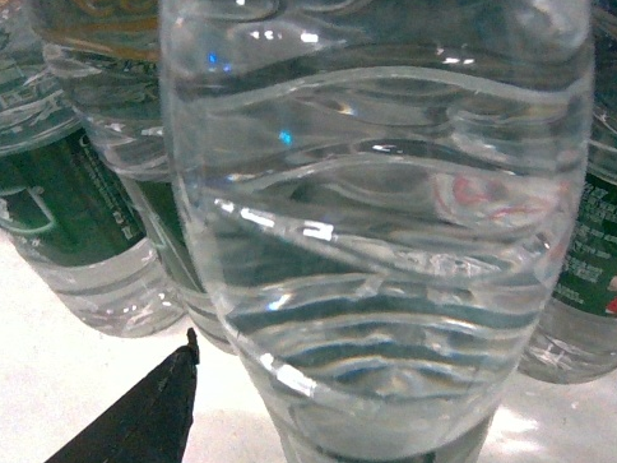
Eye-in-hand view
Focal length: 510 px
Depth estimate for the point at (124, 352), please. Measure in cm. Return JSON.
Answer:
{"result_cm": 24.7}
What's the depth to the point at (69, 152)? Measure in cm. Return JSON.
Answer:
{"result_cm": 16.9}
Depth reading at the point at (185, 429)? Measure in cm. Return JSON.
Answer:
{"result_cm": 9.5}
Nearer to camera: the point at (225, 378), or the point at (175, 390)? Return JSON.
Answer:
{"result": "point at (175, 390)"}
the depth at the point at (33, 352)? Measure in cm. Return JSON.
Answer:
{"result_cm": 25.6}
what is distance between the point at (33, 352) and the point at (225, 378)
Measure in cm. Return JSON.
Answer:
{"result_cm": 9.8}
